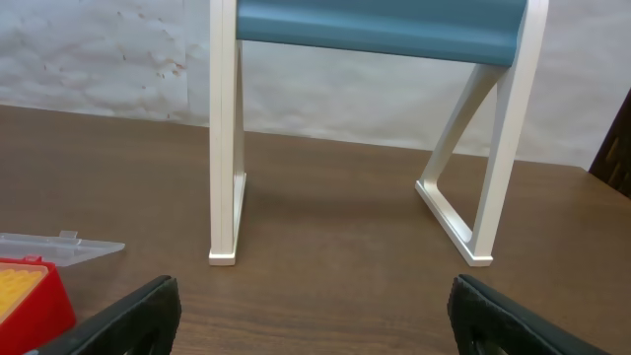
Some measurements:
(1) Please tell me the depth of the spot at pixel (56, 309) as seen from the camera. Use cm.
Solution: 23.5cm
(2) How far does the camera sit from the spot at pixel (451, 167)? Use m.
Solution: 0.580m
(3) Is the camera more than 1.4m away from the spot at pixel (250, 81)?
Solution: No
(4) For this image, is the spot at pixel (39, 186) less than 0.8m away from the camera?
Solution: Yes
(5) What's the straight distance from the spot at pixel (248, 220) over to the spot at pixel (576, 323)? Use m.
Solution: 0.352m
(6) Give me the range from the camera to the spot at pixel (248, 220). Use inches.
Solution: 15.4in
